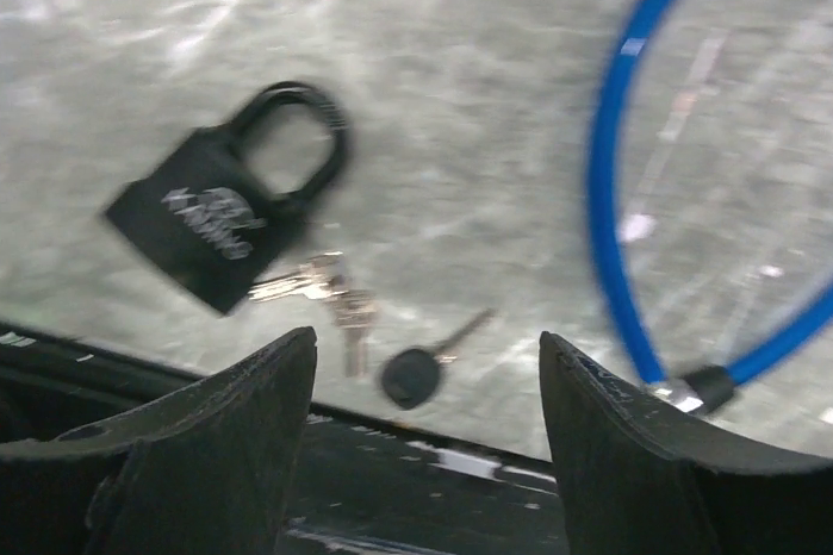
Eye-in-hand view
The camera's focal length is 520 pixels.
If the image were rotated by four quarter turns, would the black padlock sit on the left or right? left
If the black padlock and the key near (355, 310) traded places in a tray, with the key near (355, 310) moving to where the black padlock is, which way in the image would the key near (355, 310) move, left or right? left
